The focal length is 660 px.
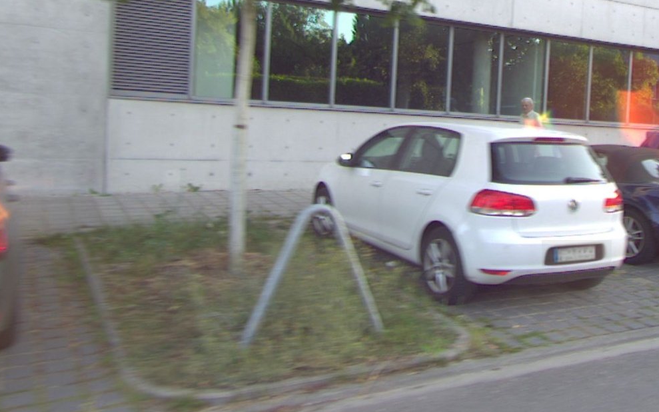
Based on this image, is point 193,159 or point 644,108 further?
point 644,108

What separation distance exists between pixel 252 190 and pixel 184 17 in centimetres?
292

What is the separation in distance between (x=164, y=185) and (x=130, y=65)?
1.90m

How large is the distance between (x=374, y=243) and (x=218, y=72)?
952 inches

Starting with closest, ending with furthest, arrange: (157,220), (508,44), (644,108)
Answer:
(157,220)
(508,44)
(644,108)

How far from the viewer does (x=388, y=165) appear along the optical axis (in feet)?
20.8

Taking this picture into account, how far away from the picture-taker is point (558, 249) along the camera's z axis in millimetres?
5042

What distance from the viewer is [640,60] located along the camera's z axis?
43080 mm

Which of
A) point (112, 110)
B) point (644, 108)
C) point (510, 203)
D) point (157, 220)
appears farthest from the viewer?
point (644, 108)

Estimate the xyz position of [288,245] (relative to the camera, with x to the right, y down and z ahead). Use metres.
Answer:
(-0.41, 0.38, 7.08)

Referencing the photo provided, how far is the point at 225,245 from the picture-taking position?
6.94 metres

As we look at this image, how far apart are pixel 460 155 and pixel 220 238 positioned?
2892 mm

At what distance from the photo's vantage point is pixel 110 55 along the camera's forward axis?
34.5 ft

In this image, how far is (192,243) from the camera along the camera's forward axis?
6969 mm

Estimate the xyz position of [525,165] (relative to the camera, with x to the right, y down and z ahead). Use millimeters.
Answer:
(1595, -307, 5186)

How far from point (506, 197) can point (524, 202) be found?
157mm

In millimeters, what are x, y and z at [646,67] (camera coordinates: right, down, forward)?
(22391, -9362, 43431)

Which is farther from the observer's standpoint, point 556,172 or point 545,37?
point 545,37

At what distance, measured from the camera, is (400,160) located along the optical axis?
20.4 ft

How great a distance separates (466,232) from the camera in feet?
16.8

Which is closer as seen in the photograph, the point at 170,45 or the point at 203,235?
the point at 203,235

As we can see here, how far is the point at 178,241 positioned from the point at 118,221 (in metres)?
1.15

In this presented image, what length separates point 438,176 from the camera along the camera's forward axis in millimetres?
5602
